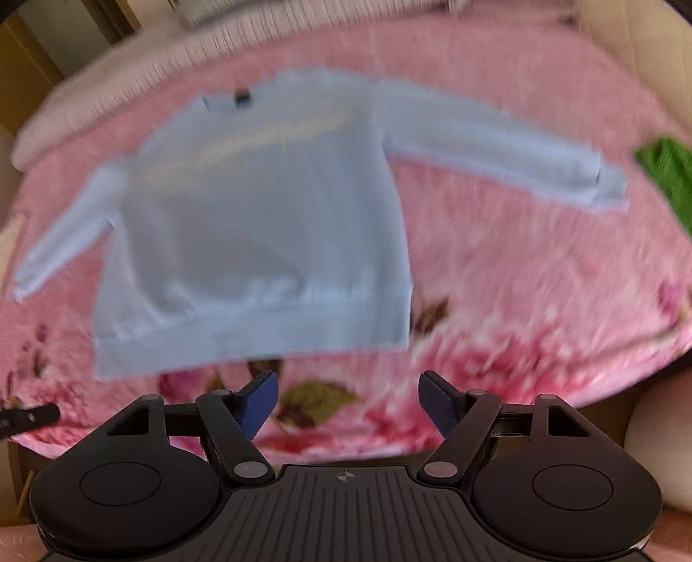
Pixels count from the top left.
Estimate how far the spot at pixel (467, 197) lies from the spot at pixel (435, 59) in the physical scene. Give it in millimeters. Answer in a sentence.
The vector from the spot at pixel (435, 59) to the spot at pixel (467, 197) has a length of 291 millimeters.

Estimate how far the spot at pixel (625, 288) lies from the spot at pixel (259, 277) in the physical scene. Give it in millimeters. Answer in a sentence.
The vector from the spot at pixel (259, 277) to the spot at pixel (625, 288) has a length of 389 millimeters.

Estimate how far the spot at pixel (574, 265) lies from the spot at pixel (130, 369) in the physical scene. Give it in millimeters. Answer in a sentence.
The vector from the spot at pixel (130, 369) to the spot at pixel (574, 265) has a length of 497 millimeters.

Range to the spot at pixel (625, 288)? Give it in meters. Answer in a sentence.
The spot at pixel (625, 288) sits 0.26 meters from the camera.

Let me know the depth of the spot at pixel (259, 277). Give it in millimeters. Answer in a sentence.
In camera coordinates, the spot at pixel (259, 277) has a depth of 302 millimeters.

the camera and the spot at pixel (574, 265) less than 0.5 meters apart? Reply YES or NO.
YES.

